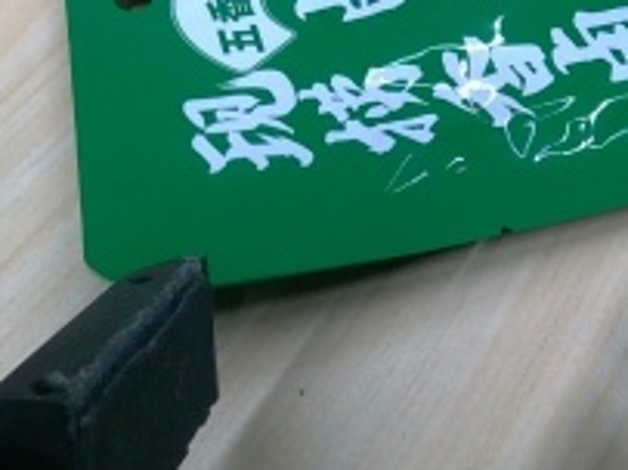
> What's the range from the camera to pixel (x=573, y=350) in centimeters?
11.8 centimeters
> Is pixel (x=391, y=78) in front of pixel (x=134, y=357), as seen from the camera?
no
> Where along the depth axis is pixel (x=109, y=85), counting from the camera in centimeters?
14.7 centimeters
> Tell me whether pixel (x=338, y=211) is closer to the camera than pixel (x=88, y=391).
no
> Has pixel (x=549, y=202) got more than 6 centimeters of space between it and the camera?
yes
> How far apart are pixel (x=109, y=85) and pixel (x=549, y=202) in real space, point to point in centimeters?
9.2 centimeters
